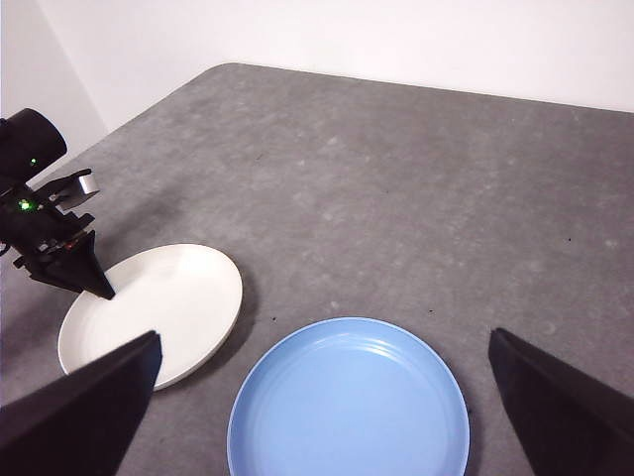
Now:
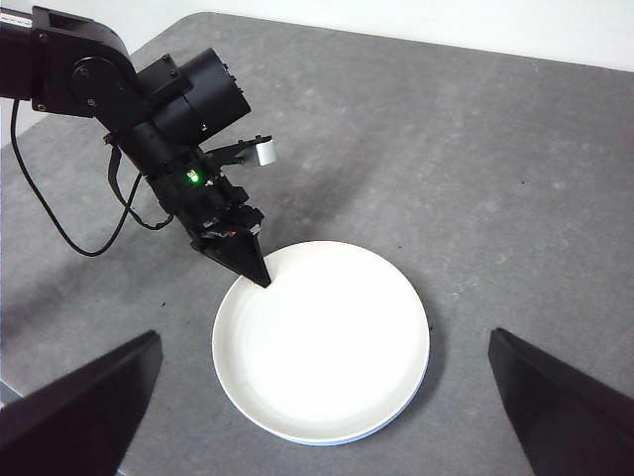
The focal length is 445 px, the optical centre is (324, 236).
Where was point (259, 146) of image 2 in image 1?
moved
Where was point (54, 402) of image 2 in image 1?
on the gripper
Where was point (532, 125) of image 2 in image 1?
[576, 176]
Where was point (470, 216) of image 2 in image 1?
[510, 277]
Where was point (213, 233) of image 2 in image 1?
moved
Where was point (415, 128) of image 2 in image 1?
[445, 178]
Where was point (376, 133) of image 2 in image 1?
[403, 183]
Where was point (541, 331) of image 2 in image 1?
hidden
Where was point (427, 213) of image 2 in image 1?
[461, 272]
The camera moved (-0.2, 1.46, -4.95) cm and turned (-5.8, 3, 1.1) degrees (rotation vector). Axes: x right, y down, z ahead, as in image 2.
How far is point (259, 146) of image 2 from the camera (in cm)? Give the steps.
Same point in image 1: it moved, so can't triangulate
Estimated depth ≈ 41.1 cm
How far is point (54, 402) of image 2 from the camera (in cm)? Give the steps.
Same point in image 1: it moves with the camera, so can't triangulate
Estimated depth ≈ 8.4 cm
